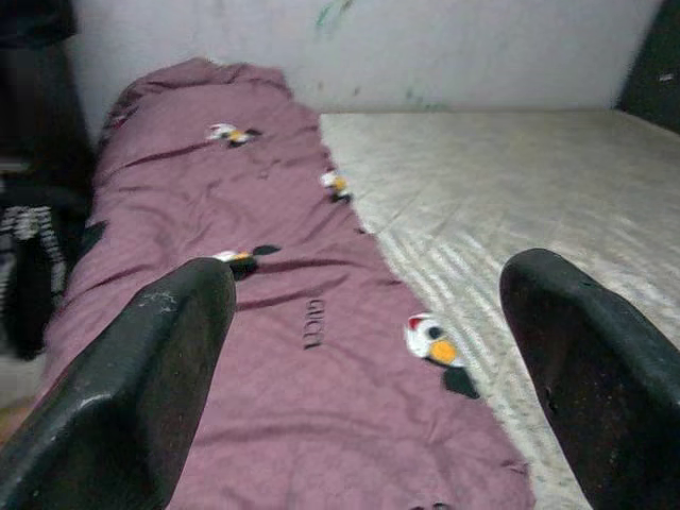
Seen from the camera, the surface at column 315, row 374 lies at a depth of 49.9 cm.
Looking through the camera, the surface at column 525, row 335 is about 9.1 cm away.
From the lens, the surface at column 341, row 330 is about 55.7 cm away.
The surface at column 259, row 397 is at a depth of 46.8 cm.
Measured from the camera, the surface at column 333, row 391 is 48.2 cm away.
